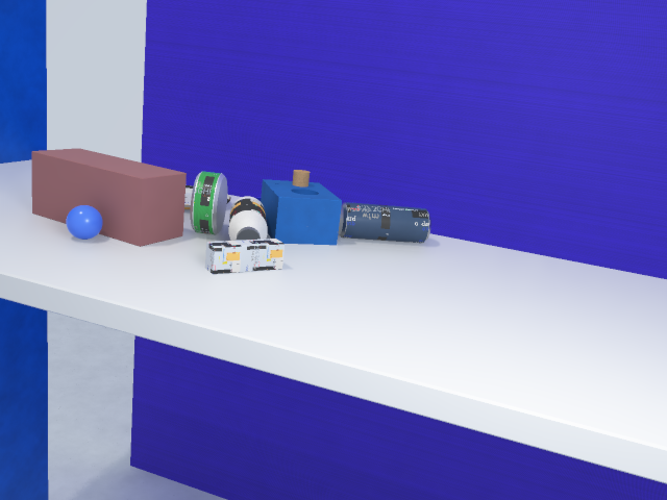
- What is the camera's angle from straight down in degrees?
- 74°
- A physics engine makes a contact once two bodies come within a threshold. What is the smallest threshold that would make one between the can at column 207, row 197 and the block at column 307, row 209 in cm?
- 6 cm
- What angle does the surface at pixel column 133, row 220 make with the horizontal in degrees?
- 90°
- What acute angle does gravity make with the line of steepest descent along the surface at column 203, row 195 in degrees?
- 26°
